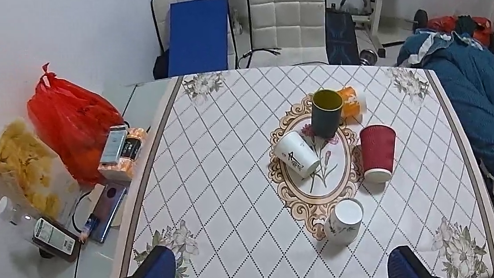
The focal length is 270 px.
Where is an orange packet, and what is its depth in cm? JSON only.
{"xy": [352, 102], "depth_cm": 64.2}
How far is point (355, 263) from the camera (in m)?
0.50
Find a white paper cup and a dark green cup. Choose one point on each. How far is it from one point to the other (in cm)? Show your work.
White paper cup: at (296, 153), depth ≈ 57.2 cm
Dark green cup: at (326, 114), depth ≈ 58.5 cm
Difference across the image ≈ 11.1 cm
Depth difference = 58.5 − 57.2 = 1.3 cm
Distance = √(difference across the image² + depth difference²) = √(11.1² + 1.3²) = 11.2 cm
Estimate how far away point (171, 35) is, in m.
1.16
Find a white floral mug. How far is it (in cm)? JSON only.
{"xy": [344, 220], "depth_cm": 45.6}
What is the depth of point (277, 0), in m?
1.19
